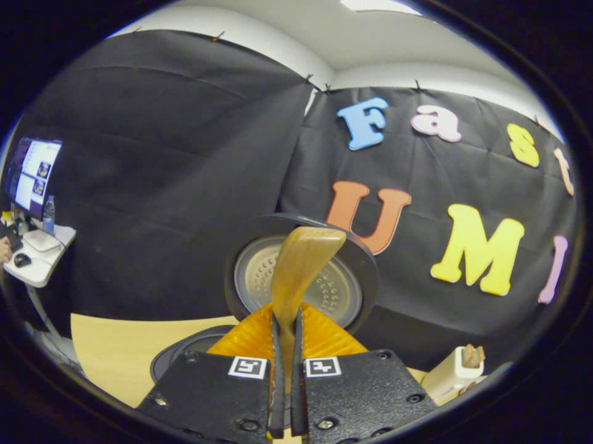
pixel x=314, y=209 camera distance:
0.805 metres
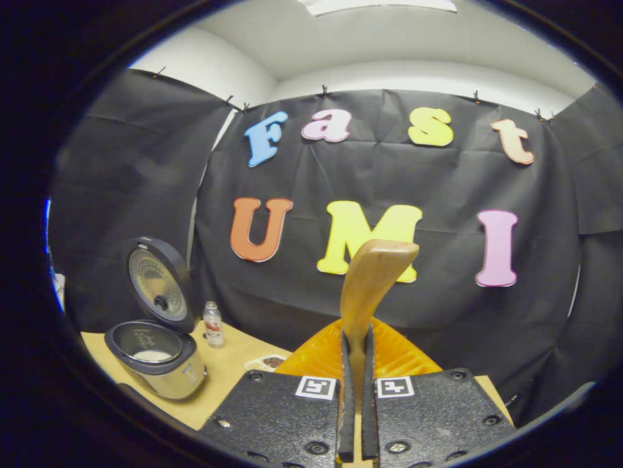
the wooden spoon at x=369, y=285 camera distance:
0.088 metres
